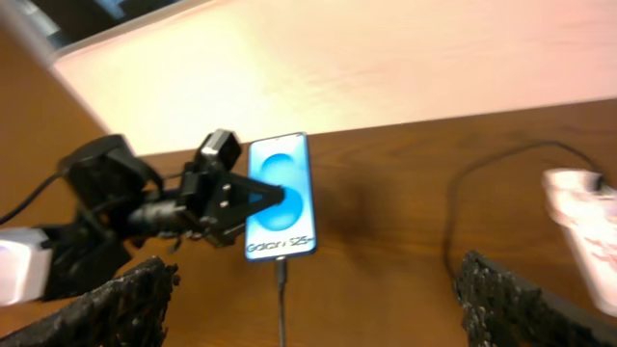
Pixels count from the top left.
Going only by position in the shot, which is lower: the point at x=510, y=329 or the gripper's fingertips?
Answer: the point at x=510, y=329
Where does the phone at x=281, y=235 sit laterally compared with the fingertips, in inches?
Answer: left 1
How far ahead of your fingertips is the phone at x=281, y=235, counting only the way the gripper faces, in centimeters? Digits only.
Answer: 20
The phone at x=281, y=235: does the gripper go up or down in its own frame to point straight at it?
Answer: down
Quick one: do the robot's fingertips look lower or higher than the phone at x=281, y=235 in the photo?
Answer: lower
